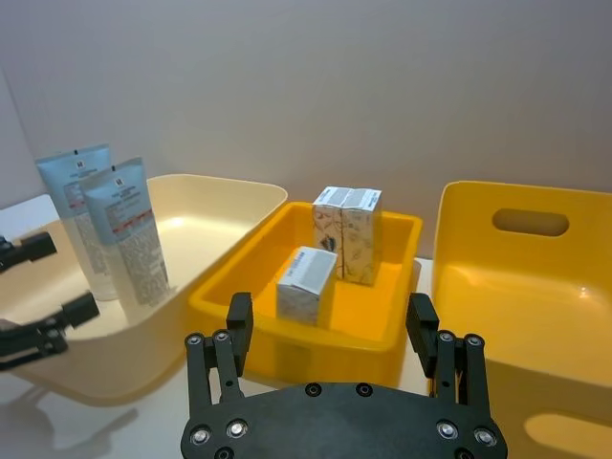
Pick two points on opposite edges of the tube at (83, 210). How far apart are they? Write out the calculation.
Physical size: about 17.1 cm
Edge pixels: (72, 152), (102, 299)
Size in pixels = sqrt((102 - 72)^2 + (299 - 152)^2) = 150 px
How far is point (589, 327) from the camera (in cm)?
38.5
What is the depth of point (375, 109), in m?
0.46
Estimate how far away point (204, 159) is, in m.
0.59
